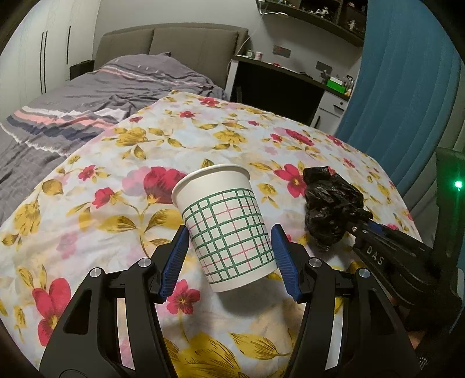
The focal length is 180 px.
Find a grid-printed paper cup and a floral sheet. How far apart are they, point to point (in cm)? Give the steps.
Grid-printed paper cup: pixel (215, 201), depth ≈ 10.6 cm
Floral sheet: pixel (104, 210), depth ≈ 15.6 cm
Offset across the image ≈ 12.9 cm
Depth offset = 15.6 - 10.6 = 5.0 cm
Total distance = √(offset across the image² + depth offset²) = √(12.9² + 5.0²) = 13.8 cm
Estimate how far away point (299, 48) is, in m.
1.238
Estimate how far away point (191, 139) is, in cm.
29.8
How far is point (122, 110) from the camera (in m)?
0.565
